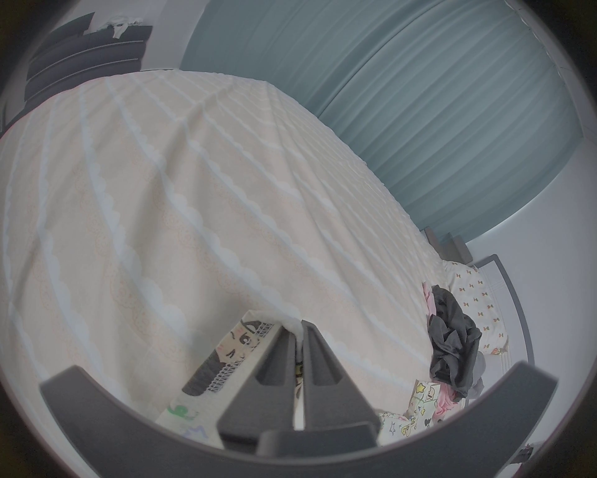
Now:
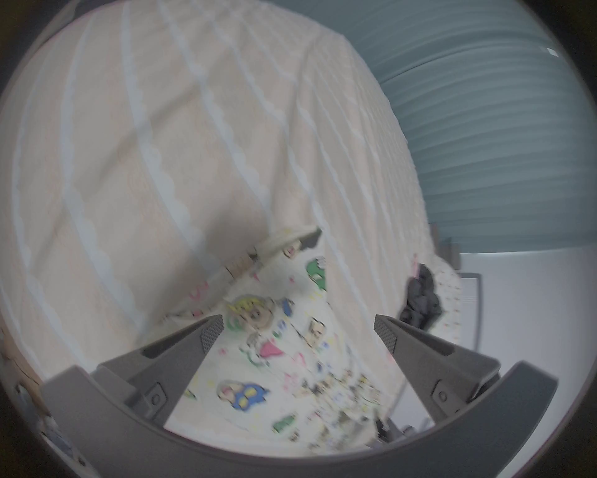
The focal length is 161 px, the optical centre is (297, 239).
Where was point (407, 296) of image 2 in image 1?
[432, 342]
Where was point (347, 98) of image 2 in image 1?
[266, 147]
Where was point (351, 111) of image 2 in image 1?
[273, 161]
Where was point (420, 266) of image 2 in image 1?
[433, 291]
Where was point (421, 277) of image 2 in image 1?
[440, 305]
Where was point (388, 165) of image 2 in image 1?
[350, 202]
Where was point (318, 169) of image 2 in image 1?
[211, 289]
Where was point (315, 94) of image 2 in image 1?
[206, 162]
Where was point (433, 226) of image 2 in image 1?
[427, 230]
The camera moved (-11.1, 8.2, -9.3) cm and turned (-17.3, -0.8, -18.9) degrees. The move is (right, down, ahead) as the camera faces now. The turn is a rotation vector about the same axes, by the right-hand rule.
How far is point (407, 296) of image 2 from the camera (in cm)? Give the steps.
Match in image 1: (432, 342)
Lens distortion: too large to triangulate
Depth ≈ 50.5 cm
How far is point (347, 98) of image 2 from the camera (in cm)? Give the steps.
Match in image 1: (266, 147)
Lens distortion: too large to triangulate
Depth ≈ 32.6 cm
